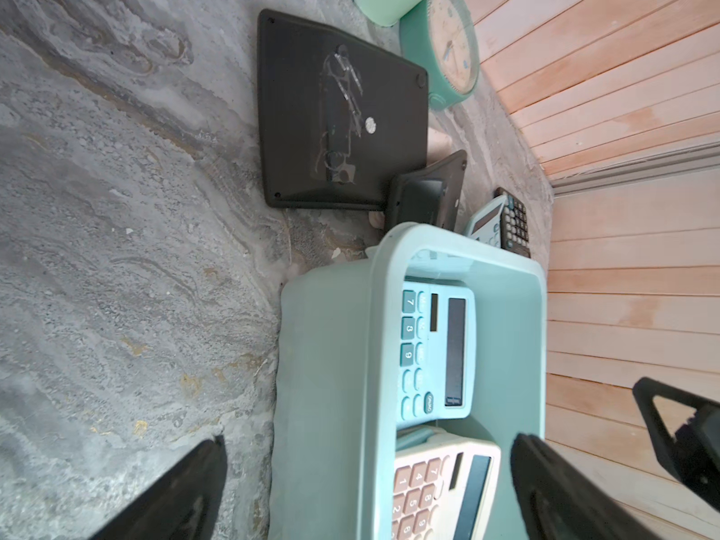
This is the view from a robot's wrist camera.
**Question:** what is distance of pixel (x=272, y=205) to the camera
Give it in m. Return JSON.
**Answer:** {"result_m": 0.244}

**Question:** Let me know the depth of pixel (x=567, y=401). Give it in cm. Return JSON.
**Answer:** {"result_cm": 65.8}

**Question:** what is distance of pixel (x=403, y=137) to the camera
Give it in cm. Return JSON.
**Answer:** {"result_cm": 28.6}

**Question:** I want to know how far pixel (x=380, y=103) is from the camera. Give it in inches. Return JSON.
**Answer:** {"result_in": 10.4}

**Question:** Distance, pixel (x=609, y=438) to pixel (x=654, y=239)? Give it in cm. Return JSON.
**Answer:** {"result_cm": 39.7}

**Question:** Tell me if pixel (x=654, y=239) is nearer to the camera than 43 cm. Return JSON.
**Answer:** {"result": false}

